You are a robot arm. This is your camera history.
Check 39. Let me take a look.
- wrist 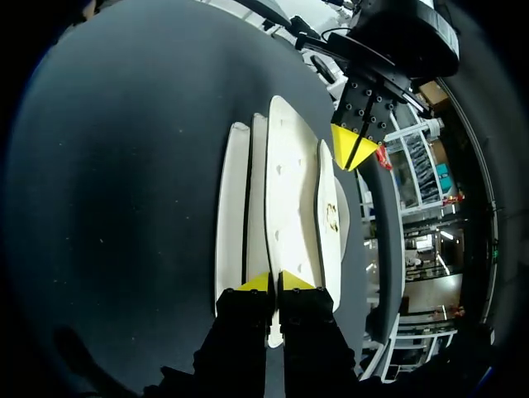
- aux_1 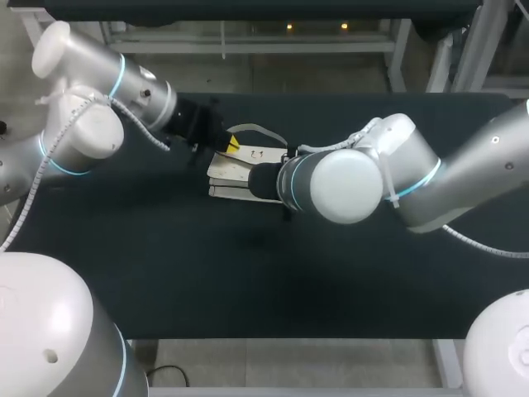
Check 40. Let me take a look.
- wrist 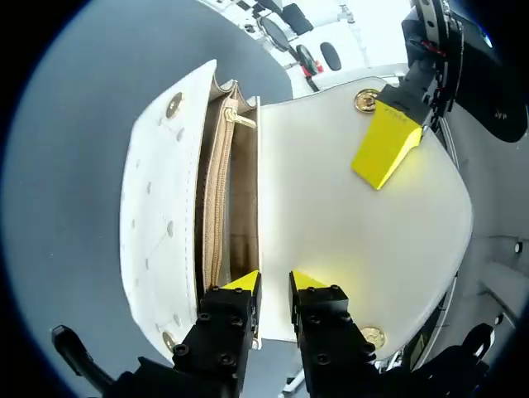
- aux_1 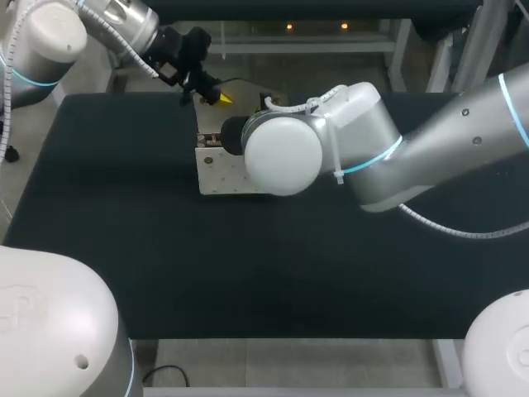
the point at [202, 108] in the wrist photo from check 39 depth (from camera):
6.0 in
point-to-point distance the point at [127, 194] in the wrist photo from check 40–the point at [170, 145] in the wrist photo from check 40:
2.3 in
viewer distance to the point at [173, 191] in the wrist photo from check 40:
2.9 in
